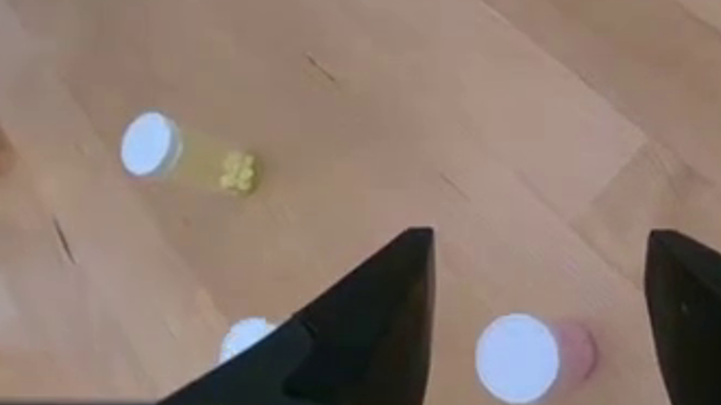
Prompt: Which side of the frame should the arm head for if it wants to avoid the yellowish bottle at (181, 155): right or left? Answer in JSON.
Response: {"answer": "right"}

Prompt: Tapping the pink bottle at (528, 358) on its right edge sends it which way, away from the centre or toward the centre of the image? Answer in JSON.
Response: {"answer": "toward the centre"}

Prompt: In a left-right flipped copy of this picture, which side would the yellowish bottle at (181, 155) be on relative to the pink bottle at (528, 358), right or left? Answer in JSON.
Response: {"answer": "right"}

